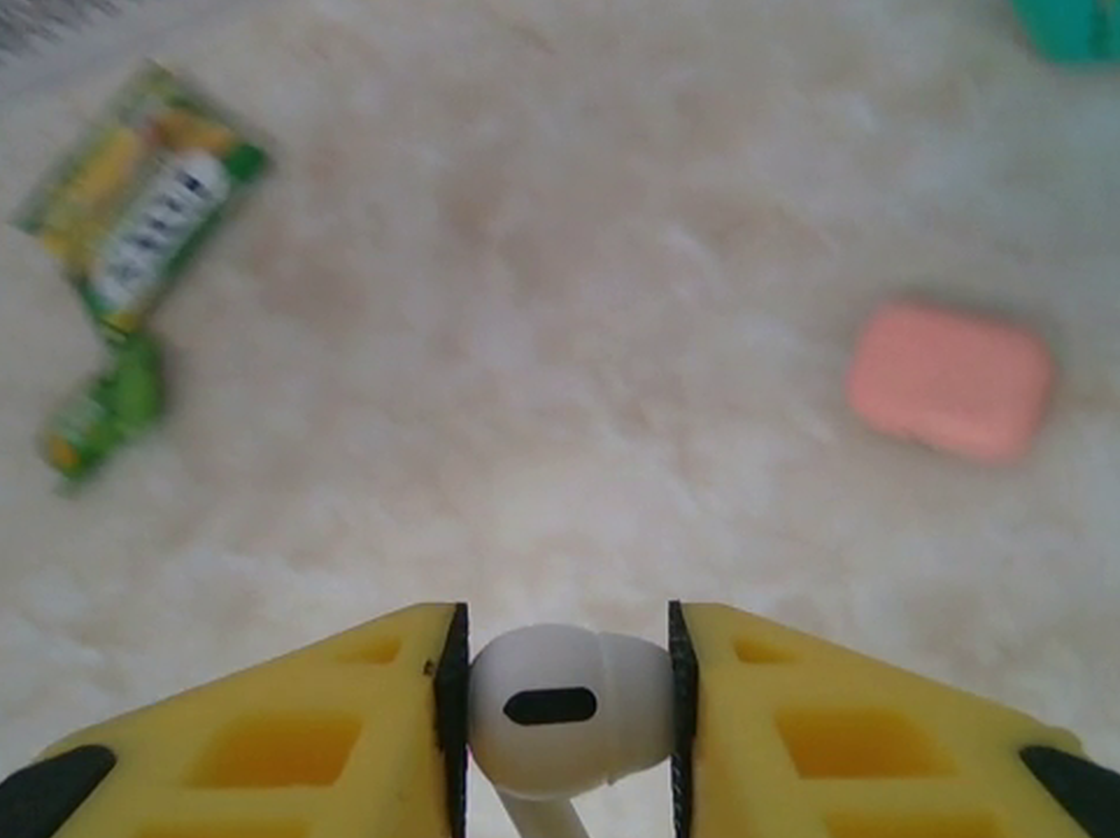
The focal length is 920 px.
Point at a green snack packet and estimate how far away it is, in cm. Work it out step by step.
Position in the image: (150, 185)
Endpoints: (70, 280), (213, 108)
Size in pixels = √((213 - 70)² + (280 - 108)²) = 224 px
True size ≈ 13.0 cm
Depth = focal length · true size / size in pixels = 920 · 13.0 / 224 = 53.4 cm
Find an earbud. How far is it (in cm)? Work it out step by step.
Position in the image: (569, 704)
Endpoints: (471, 712), (671, 712)
Size in pixels = 671 - 471 = 200 px
True size ≈ 1.9 cm
Depth = focal length · true size / size in pixels = 920 · 1.9 / 200 = 8.7 cm
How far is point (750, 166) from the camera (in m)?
0.375
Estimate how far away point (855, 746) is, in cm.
7.1
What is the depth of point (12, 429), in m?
0.523
